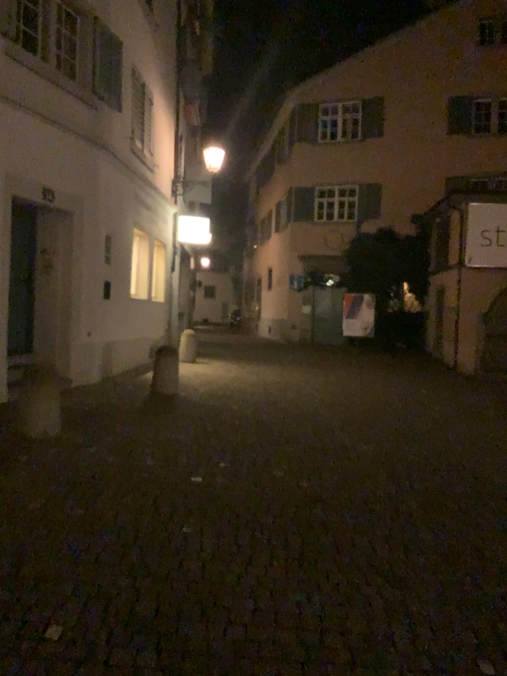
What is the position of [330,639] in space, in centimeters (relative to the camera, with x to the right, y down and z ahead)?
(34, 135, 250)

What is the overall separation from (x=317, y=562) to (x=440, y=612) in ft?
2.30

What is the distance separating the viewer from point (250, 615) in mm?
2633

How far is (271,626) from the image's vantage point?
256cm

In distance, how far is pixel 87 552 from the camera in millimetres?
3098

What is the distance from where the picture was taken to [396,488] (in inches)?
179

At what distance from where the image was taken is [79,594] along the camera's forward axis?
2686 millimetres

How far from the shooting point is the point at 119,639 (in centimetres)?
239

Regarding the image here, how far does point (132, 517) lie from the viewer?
3.59 meters

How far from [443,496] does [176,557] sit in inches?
91.0

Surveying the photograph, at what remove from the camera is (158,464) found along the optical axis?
4.63 m

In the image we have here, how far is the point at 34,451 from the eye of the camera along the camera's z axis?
4.68 m

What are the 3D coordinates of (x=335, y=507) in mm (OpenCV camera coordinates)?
(594, 1265, 4078)

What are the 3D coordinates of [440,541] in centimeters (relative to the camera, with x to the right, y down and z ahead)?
(120, 134, 362)
